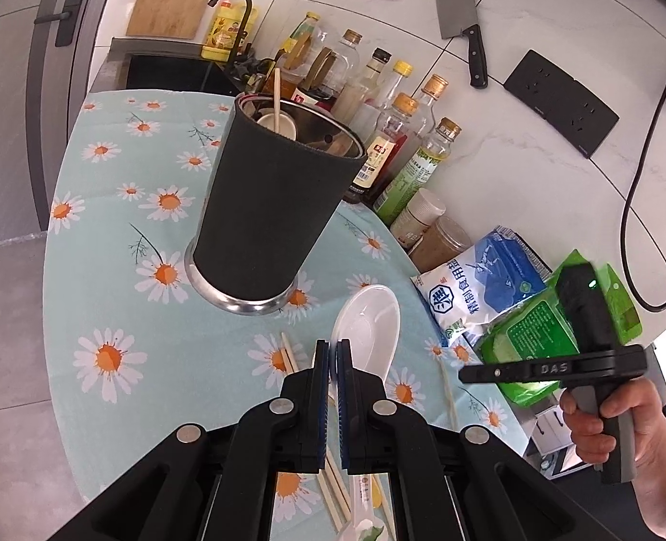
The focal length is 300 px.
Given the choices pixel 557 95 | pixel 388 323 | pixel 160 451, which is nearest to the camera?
pixel 160 451

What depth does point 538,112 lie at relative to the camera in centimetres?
31.0

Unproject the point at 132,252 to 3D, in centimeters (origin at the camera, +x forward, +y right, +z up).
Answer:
(24.0, -19.5, 1.8)

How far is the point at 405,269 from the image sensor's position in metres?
0.436

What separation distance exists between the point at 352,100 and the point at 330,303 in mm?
396

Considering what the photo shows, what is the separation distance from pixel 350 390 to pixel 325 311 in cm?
22.5

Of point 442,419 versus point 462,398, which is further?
point 462,398

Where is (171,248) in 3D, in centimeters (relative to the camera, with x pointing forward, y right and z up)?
(26.8, -16.2, 2.2)

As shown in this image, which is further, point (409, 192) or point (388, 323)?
point (409, 192)

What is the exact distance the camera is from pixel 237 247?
0.217 m

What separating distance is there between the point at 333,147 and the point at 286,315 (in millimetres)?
162

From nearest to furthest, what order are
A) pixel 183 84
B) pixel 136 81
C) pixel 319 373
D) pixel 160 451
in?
pixel 160 451 < pixel 319 373 < pixel 136 81 < pixel 183 84

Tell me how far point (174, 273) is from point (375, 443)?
248 millimetres

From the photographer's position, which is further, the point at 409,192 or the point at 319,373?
the point at 409,192

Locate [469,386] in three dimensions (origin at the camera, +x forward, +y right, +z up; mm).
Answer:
(336, 177, -150)

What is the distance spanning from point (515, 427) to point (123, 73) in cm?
106.5

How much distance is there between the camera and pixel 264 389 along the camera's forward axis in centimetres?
22.5

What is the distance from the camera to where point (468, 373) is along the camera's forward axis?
0.240 meters

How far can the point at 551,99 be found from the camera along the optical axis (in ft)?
0.940

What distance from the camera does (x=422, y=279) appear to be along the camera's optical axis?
0.405m

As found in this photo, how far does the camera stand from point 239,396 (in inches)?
8.32

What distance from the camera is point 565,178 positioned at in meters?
0.309

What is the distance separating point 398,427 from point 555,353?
384 millimetres
